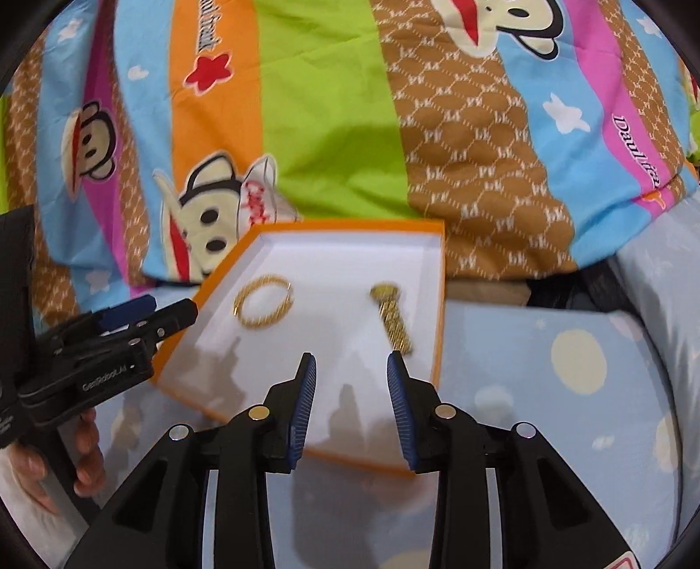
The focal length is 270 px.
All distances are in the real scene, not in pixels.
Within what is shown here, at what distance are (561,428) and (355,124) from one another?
298 millimetres

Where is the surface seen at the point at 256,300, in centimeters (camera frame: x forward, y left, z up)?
(24.5, 8.8, -1.5)

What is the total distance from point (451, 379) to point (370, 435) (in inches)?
2.39

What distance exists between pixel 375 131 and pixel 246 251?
0.597 ft

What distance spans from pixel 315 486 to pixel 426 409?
0.315 ft

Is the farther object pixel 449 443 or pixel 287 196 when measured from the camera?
pixel 287 196

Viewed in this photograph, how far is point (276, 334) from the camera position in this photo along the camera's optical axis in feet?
0.692

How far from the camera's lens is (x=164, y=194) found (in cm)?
27.2

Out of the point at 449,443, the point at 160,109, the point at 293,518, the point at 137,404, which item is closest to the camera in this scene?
the point at 449,443

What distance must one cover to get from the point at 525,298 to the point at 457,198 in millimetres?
125

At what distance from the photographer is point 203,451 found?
6.0cm

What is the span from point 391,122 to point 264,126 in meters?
0.140

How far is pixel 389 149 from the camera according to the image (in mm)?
242

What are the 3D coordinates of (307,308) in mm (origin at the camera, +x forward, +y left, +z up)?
(226, 36, -20)

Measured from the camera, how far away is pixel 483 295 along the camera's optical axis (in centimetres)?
23.9

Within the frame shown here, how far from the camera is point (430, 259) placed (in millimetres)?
234

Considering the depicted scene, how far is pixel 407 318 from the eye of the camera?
19.8 cm

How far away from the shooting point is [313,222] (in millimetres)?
273

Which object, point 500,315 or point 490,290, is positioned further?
point 490,290

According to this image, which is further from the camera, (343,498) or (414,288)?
(414,288)

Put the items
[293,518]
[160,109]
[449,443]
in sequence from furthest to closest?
[160,109] > [293,518] > [449,443]

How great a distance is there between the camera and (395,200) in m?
0.258

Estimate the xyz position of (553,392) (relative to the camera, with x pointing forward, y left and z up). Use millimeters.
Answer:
(127, -129, -67)
